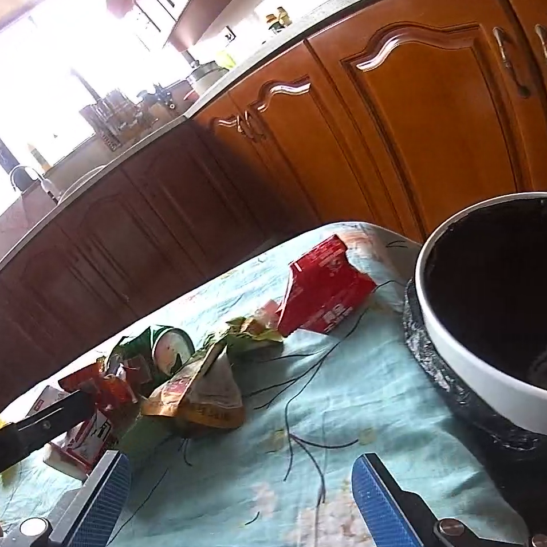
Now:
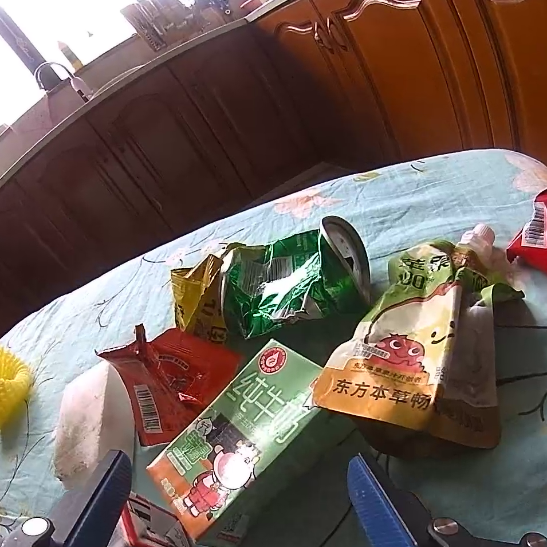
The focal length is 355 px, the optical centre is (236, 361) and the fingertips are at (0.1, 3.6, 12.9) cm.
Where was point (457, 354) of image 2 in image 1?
[213, 381]
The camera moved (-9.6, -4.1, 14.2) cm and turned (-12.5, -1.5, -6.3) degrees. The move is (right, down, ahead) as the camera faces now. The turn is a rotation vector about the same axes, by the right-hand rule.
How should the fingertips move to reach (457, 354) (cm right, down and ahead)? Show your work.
Same point in image 1: (213, 381)
Lens distortion: too large to triangulate
Depth by eye ≈ 11.5 cm
Right of the camera ≈ 8.4 cm
Down from the camera ≈ -0.3 cm
From the fingertips = (right, down, depth) − fingertips = (8.4, -0.3, 11.5) − (0.1, 3.6, 12.9) = (8.3, -3.9, -1.4) cm
Is that point where the fingertips would close? no
